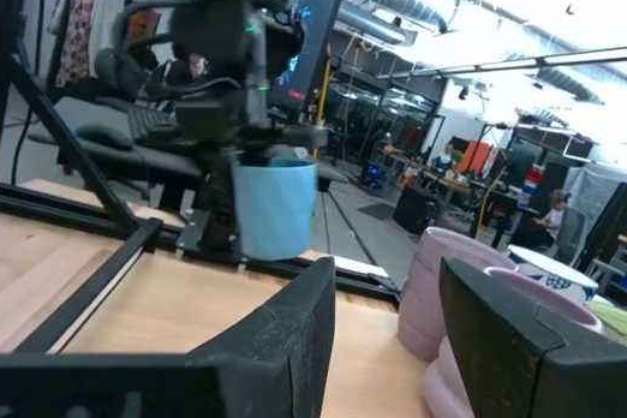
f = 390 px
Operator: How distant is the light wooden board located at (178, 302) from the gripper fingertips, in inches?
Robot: Approx. 9.5 inches
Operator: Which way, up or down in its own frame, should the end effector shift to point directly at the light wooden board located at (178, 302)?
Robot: Down
